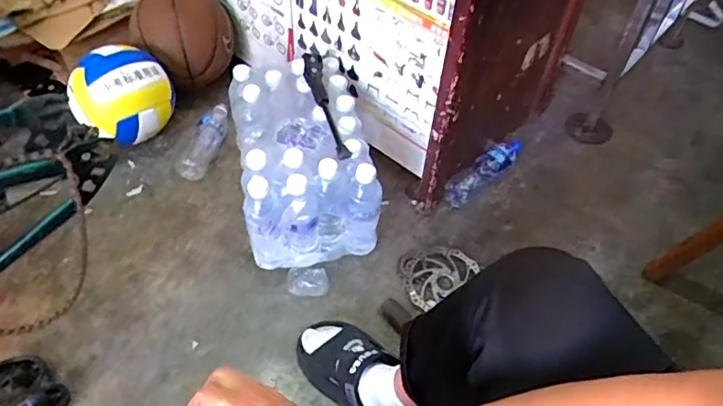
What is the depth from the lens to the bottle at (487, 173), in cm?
120.1
